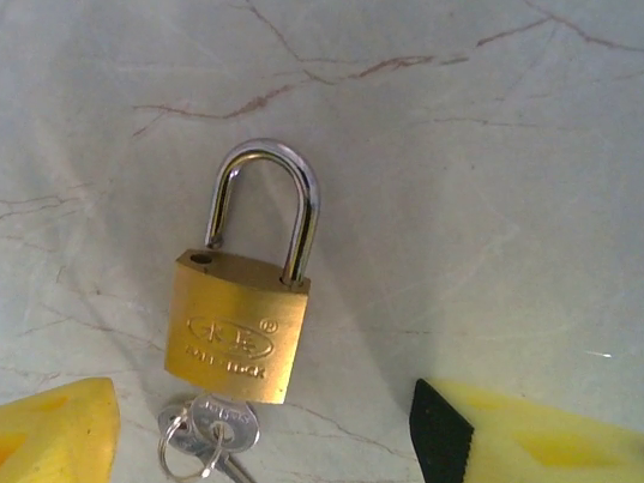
How far away from the viewer does the brass padlock sit? No need to be exact. Reply in plain English.

It's about 3 inches away.

For a two-finger grasp, how wide is the brass padlock? No need to be exact. Reply in plain English.

I'd put it at 1 inch.

I'd like the real length of the brass padlock, please. No need to be exact. Reply in plain English.

Approximately 2 inches.

